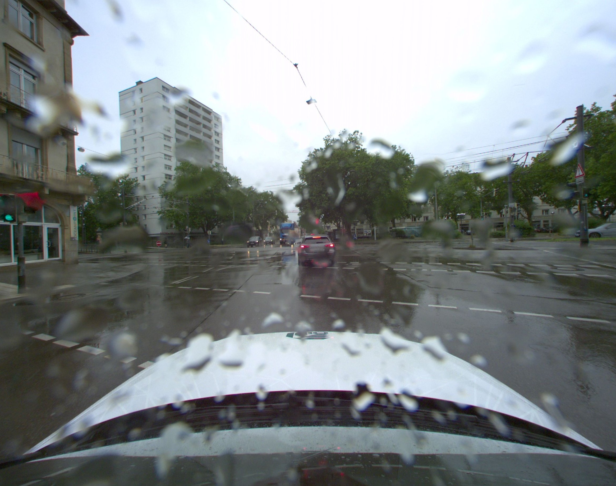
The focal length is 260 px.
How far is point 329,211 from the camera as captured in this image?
65.2 meters

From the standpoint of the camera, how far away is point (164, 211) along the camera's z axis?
56.8m

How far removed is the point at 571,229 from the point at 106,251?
2358 inches

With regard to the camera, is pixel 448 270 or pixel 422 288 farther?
pixel 448 270

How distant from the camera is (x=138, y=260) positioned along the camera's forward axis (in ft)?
94.1

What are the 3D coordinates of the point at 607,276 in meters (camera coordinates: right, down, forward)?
(8.31, 0.90, 7.29)

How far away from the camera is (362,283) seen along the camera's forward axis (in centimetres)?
755

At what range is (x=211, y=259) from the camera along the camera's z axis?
123ft

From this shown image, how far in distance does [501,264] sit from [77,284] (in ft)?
53.5

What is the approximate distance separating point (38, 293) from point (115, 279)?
3080 millimetres

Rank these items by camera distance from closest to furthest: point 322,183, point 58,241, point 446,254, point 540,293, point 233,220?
point 540,293 < point 446,254 < point 58,241 < point 322,183 < point 233,220

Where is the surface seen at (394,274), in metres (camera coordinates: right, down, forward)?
(2.96, 1.05, 8.86)

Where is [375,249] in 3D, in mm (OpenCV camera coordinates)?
(5138, 474, 19777)

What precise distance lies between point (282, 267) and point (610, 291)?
31.4 ft

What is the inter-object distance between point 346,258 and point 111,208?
70425mm

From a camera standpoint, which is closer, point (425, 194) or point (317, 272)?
point (317, 272)

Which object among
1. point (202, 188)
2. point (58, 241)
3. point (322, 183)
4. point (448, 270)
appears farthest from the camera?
point (202, 188)

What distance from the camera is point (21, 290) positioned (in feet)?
26.9

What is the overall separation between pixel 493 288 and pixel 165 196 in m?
74.2

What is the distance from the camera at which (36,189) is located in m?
13.6

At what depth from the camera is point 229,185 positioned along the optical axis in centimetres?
6563

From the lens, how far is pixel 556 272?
8.18 meters
